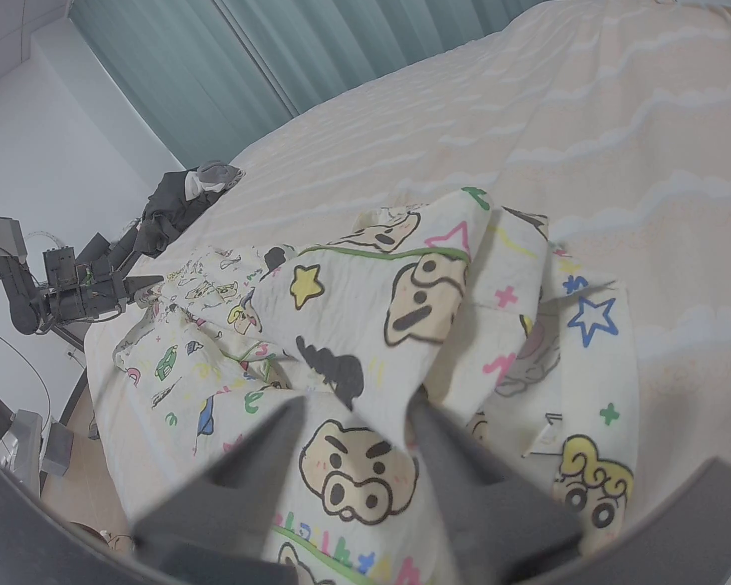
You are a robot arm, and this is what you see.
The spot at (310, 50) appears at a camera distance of 105.4 centimetres.
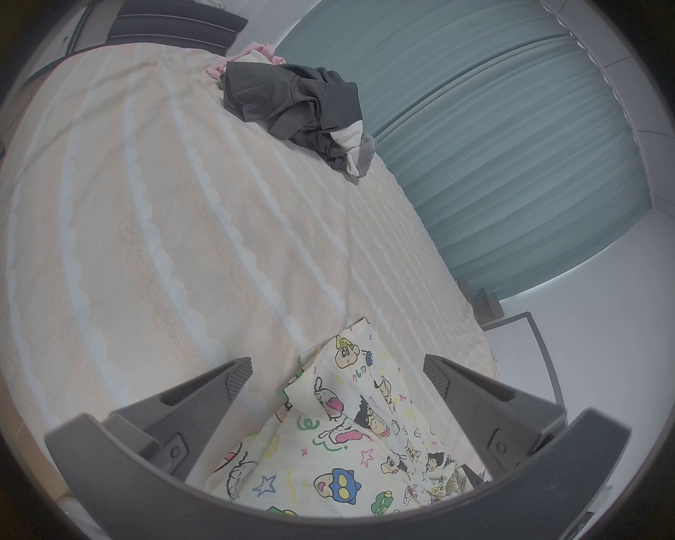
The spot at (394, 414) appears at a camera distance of 22.5 centimetres.
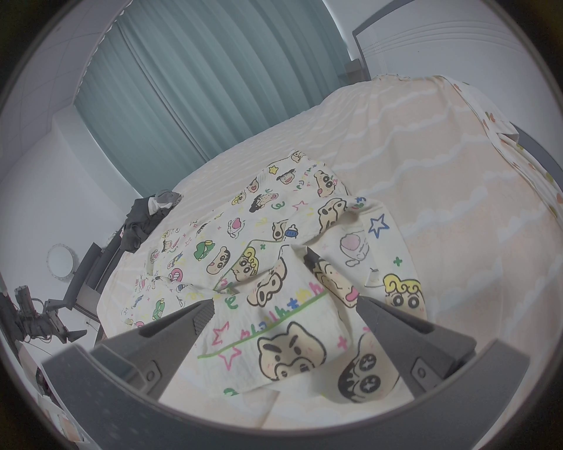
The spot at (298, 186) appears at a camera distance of 26.3 centimetres.
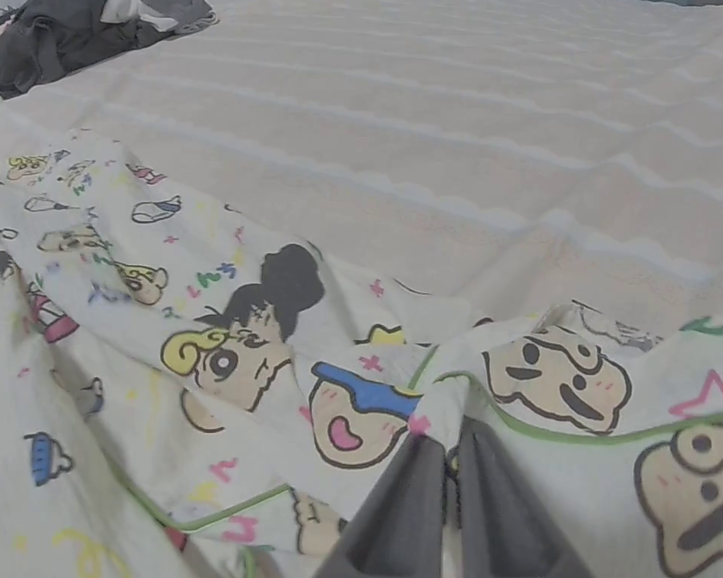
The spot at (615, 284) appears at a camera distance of 15.8 centimetres.
